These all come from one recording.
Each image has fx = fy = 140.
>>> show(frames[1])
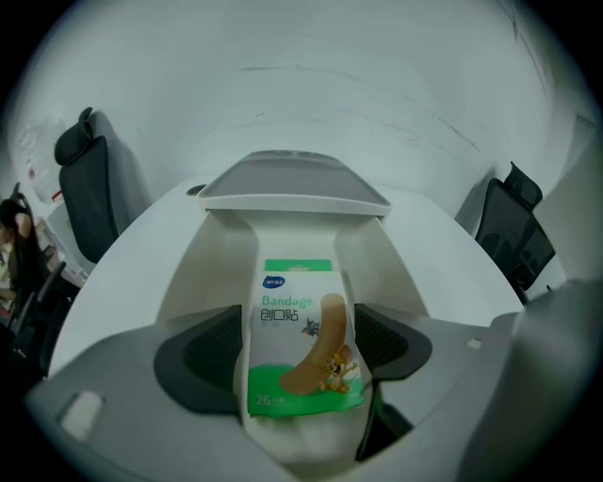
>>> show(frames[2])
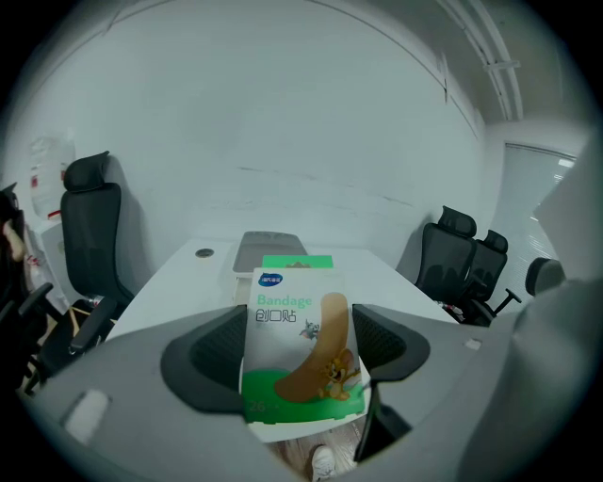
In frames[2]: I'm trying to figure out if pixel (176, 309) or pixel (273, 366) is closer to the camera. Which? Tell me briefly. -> Pretty sure it's pixel (273, 366).
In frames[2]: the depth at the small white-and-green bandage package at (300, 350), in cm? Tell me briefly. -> About 7.2 cm from the camera.
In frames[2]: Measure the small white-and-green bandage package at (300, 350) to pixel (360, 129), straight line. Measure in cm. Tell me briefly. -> Just about 77.8 cm.
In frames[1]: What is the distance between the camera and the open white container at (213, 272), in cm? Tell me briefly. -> About 12.8 cm.
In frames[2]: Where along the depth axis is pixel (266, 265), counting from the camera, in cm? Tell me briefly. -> 10.8 cm or so.
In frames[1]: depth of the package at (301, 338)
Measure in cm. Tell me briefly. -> Estimated at 8.4 cm.
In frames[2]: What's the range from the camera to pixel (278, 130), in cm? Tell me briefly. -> About 46.7 cm from the camera.
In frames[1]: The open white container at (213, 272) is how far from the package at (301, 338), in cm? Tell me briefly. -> Somewhere around 10.5 cm.
